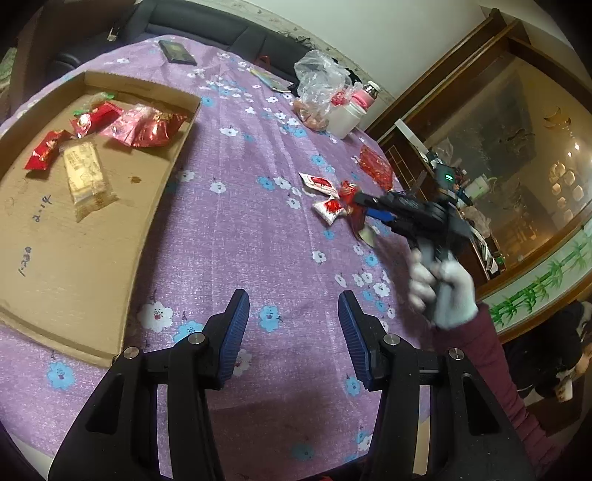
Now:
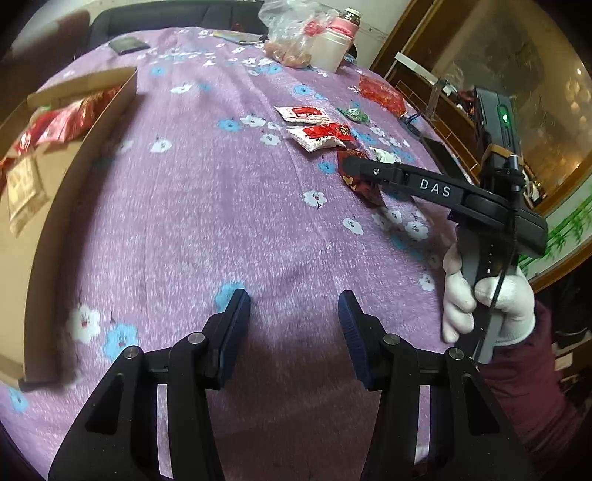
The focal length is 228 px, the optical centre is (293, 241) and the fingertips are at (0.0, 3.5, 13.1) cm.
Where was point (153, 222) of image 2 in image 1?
[216, 251]
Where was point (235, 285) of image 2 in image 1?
[271, 307]
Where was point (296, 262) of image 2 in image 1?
[307, 299]
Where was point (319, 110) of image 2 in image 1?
[329, 182]
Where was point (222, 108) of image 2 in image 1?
[261, 165]
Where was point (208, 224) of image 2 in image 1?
[254, 262]
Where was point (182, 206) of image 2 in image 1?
[236, 244]
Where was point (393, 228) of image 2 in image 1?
[365, 286]
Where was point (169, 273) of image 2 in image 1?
[228, 291]
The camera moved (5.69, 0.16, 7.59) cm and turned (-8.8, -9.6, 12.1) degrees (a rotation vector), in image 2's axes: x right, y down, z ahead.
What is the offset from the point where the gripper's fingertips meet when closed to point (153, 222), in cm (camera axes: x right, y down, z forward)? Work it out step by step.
Same point in image 1: (216, 251)
Lens distortion: too large to triangulate
Depth: about 12.9 cm
Right of the camera: about -9.2 cm
Down from the camera: about -1.3 cm
From the fingertips = (right, down, depth) - fingertips = (-9.2, -1.3, 12.9) - (0.0, 3.5, 13.1) = (-9.2, -4.8, -0.2) cm
Between the fingers? no
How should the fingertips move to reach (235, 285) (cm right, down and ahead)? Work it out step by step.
Same point in image 1: (271, 307)
Lens distortion: small
Corrected for the turn = (271, 307) rotated by (8.8, 9.6, -12.1) degrees = (319, 270)
Shift in x = 319 - 235 = 84 px
Pixels from centre = 319 - 293 = 26 px
Depth = (focal length * move right - pixels from centre * move ahead) / shift = (228 * 5.69 - 26 * 7.59) / 84 = (1297.32 - 197.34) / 84 = 1099.98 / 84 = 13.1 cm
Right of the camera: about -3.5 cm
Down from the camera: about 2.6 cm
From the fingertips = (right, down, depth) - fingertips = (-3.5, 2.6, 13.1) - (0.0, 3.5, 13.1) = (-3.5, -0.9, 0.0) cm
Between the fingers? maybe
